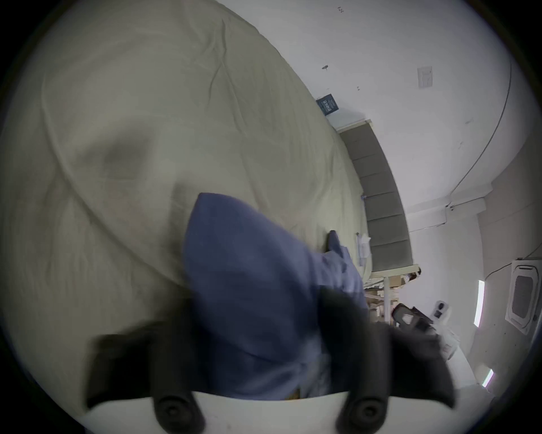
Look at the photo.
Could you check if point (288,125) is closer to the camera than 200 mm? no
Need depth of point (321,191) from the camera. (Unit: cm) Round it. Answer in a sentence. From the lens, point (321,191) is about 33 cm away.
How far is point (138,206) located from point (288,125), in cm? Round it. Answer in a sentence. The straight-line distance between point (138,206) and point (288,125) is 29 cm.
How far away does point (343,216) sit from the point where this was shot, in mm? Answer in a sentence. The camera sees point (343,216) at a depth of 452 mm.
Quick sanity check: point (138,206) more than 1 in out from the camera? yes
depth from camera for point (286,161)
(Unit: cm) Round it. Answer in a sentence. The range from the camera to point (286,161) is 23 cm.
